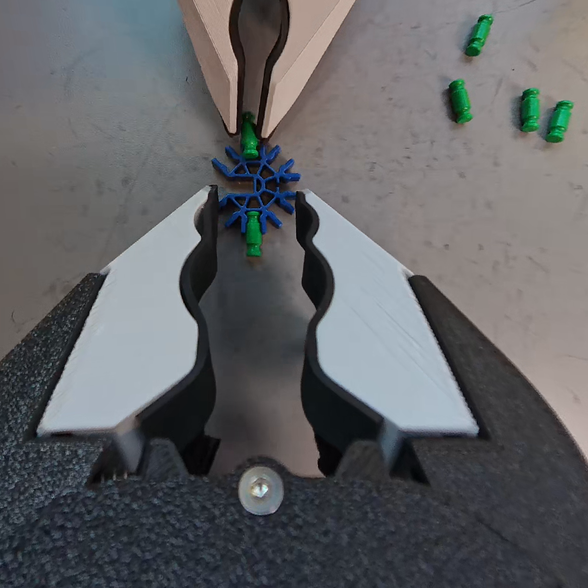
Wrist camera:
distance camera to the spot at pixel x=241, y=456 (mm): 155
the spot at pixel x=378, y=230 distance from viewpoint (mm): 162
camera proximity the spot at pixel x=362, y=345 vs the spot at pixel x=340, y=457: spot at pixel x=362, y=345
